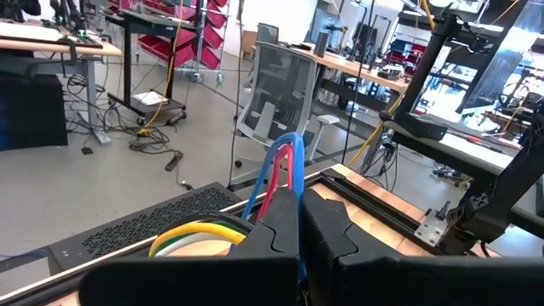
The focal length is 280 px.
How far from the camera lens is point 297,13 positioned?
453.9 cm

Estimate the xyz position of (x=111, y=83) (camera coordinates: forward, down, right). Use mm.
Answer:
(3178, -837, -1887)

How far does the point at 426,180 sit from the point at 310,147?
74.37 inches

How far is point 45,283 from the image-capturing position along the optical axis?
14.50 inches

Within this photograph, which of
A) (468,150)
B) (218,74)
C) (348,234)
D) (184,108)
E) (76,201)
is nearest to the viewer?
(348,234)

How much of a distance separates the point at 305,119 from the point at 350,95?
115.3 centimetres

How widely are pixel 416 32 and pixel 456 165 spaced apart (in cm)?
501.7

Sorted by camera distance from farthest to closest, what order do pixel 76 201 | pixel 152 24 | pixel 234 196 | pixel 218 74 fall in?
pixel 218 74 → pixel 152 24 → pixel 76 201 → pixel 234 196

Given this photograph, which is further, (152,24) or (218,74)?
(218,74)

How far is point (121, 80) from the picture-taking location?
3287mm

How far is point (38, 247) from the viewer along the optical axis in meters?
1.340

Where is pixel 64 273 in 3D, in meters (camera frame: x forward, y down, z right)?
(0.391, 0.169, -0.301)

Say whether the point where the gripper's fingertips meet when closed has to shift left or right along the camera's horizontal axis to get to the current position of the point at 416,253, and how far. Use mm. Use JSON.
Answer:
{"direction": "right", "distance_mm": 320}

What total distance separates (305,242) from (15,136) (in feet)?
8.508

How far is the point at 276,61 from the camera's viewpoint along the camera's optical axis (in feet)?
5.721

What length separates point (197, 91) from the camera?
4.096m

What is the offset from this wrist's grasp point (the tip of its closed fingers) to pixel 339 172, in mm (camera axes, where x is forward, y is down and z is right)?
(770, 36, 199)

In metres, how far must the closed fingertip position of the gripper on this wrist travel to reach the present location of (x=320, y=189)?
0.692

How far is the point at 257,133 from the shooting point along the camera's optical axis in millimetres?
1890

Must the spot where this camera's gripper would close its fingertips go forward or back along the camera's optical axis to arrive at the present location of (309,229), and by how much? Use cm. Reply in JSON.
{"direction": "back", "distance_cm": 2.8}

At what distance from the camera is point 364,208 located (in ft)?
2.426

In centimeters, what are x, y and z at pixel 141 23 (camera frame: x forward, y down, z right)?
(236.9, -114.8, -115.0)

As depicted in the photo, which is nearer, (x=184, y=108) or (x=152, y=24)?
(x=152, y=24)

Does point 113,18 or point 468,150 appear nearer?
point 468,150

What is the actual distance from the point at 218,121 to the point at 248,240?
3301 mm

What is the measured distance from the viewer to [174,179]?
6.841 ft

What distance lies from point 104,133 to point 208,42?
2.307 meters
